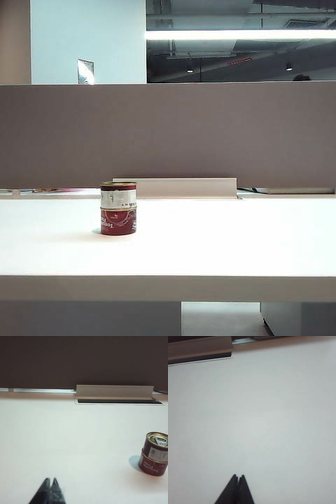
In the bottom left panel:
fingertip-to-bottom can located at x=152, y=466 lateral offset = Right by 0.181 m
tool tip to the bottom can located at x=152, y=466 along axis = 0.176 m
